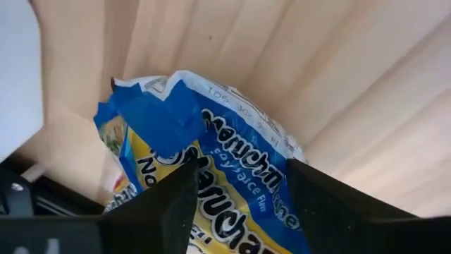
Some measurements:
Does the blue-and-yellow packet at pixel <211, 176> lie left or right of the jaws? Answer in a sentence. Aligning the TCP with the blue-and-yellow packet at pixel <211, 176> requires a shift to the left.
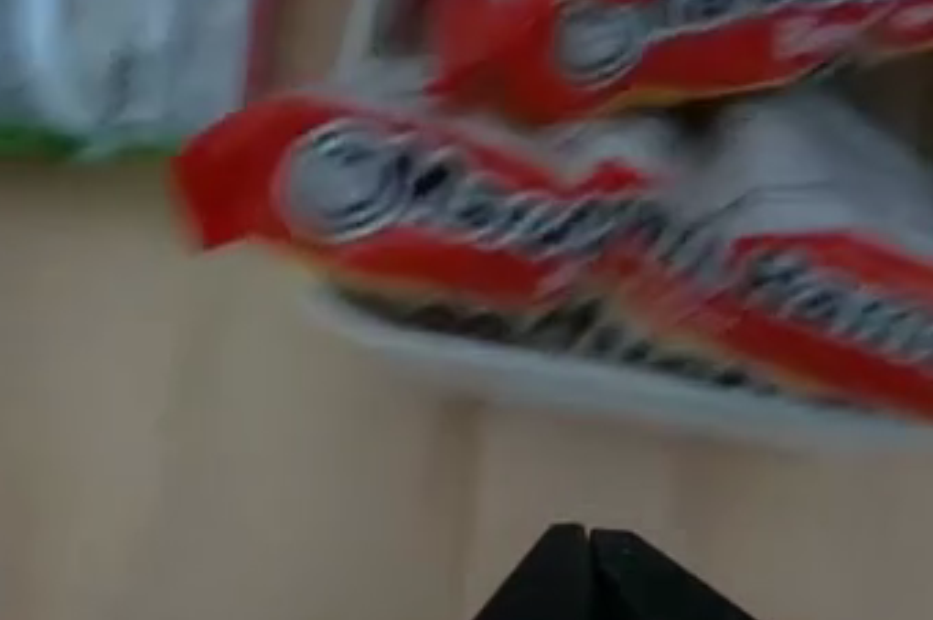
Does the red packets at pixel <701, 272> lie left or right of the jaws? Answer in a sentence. Aligning the TCP with the red packets at pixel <701, 272> requires a shift to the right.
